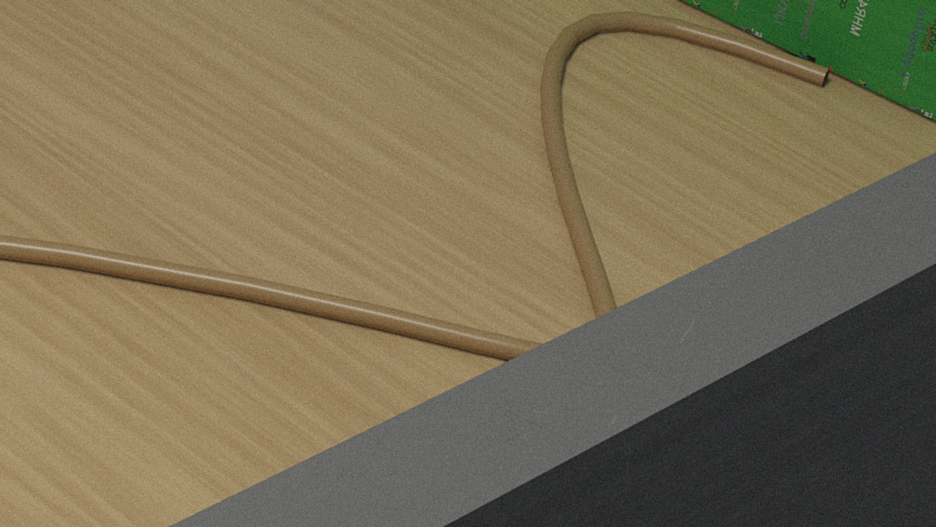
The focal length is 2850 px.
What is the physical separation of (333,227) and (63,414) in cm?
10.6

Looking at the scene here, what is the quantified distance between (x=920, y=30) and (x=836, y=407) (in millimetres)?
367

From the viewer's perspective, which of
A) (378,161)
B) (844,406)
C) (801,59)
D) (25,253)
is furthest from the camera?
(801,59)

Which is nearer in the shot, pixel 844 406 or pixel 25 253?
pixel 844 406

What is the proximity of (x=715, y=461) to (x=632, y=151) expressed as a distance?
34.6 centimetres

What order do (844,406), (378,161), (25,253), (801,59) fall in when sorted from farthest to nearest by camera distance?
(801,59) > (378,161) > (25,253) > (844,406)

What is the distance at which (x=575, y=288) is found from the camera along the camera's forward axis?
68.9 centimetres

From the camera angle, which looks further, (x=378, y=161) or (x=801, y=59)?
(x=801, y=59)

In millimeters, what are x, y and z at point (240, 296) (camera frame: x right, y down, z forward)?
(-52, 8, 659)

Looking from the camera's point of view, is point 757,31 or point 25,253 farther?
point 757,31

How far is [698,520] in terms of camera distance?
0.415 m

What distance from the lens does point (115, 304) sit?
65.0 cm

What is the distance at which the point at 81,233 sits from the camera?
26.48 inches

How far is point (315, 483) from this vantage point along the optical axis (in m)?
0.362

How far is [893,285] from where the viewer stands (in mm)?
426

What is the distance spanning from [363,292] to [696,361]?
0.278 m

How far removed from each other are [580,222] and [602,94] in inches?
3.07

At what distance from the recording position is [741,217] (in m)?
0.731

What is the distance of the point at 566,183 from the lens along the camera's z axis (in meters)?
0.720

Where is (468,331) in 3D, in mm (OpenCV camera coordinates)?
(0, 16, 656)

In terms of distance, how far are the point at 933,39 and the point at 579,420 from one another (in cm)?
42.2

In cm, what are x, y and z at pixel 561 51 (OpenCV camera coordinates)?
(2.6, -5.8, 78.0)

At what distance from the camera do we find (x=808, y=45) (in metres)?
0.806
